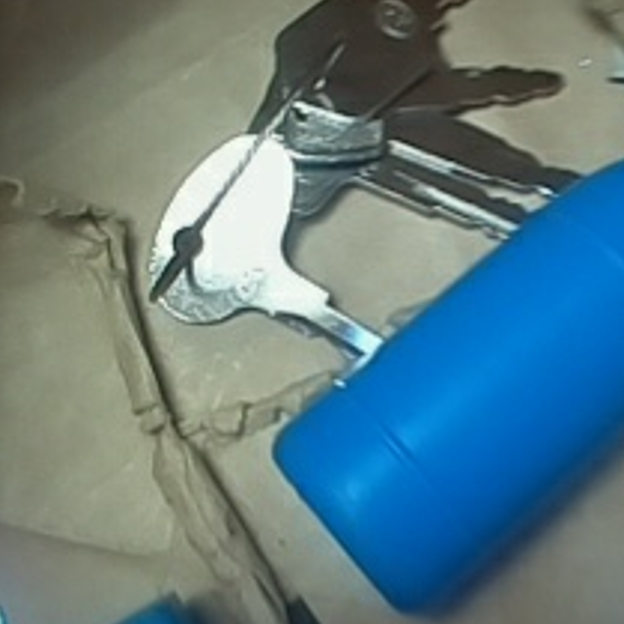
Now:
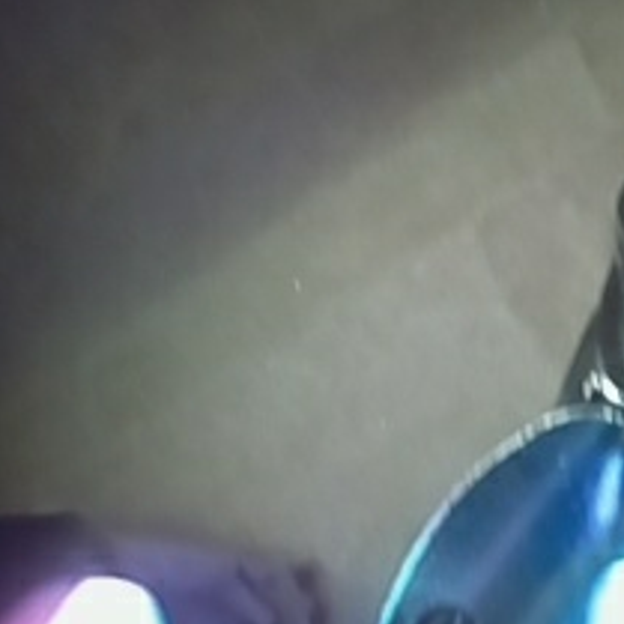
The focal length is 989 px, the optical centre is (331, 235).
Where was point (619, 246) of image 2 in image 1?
[275, 65]
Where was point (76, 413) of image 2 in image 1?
[5, 151]
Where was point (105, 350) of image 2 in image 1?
[20, 119]
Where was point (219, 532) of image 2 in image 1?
[80, 205]
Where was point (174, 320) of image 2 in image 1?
[56, 104]
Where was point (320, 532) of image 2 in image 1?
[130, 203]
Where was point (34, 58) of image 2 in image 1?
out of view
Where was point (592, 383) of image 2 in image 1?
[263, 130]
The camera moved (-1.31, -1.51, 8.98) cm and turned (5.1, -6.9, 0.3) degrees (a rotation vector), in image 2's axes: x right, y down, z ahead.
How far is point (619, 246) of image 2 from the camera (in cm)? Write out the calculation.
Match in image 1: (275, 65)
Lens distortion: small
Without the rotation = (275, 65) rotated by (-5.1, 6.9, -0.3) degrees = (394, 155)
Shift in x = 394 - 619 = -225 px
Pixels from centre = 394 - 331 = 63 px
Depth = (focal length · move right - pixels from centre · move ahead) / shift = (989 · (-1.31) - 63 · 8.98) / (-225) = (-1295.59 - 565.74) / (-225) = -1861.33 / (-225) = 8.3 cm
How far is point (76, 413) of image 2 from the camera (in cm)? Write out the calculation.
Match in image 1: (5, 151)
Lens distortion: small
Without the rotation = (5, 151) rotated by (-5.1, 6.9, -0.3) degrees = (133, 242)
Shift in y = 242 - 413 = -171 px
Pixels from centre = 242 - 235 = 7 px
Depth = (focal length · move down - pixels from centre · move ahead) / shift = (989 · (-1.51) - 7 · 8.98) / (-171) = (-1493.39 - 62.86) / (-171) = -1556.25 / (-171) = 9.1 cm
